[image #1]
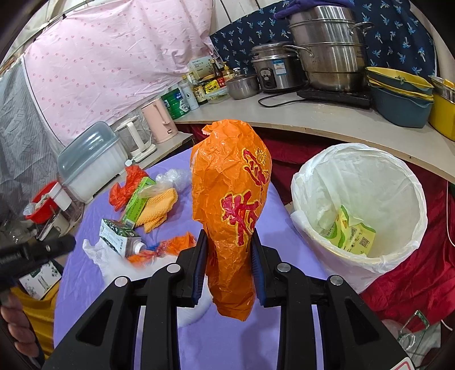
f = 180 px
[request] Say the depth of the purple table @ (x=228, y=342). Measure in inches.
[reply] 6.3
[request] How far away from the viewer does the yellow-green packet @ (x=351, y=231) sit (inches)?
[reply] 12.9
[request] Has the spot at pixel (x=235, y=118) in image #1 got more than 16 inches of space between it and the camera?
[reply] yes
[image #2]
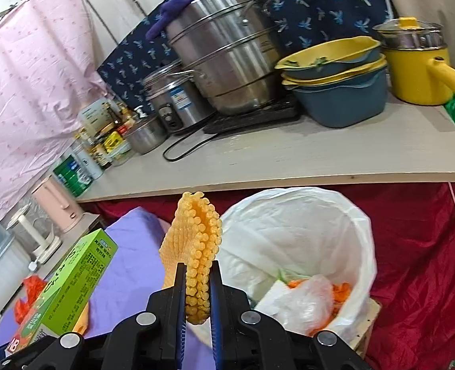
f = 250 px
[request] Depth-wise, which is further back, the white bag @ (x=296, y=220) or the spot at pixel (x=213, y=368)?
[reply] white bag @ (x=296, y=220)
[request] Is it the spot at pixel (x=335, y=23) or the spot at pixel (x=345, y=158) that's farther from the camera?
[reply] spot at pixel (x=335, y=23)
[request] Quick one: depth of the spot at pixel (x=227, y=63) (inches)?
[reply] 21.0
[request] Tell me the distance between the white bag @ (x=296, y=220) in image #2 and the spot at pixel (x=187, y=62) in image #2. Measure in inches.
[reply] 18.5
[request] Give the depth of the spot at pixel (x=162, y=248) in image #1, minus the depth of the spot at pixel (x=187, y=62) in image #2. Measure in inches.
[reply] -11.6
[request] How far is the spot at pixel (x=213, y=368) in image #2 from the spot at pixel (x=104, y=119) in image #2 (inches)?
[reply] 53.7
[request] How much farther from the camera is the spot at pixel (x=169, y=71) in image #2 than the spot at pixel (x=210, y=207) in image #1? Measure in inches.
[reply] 26.7
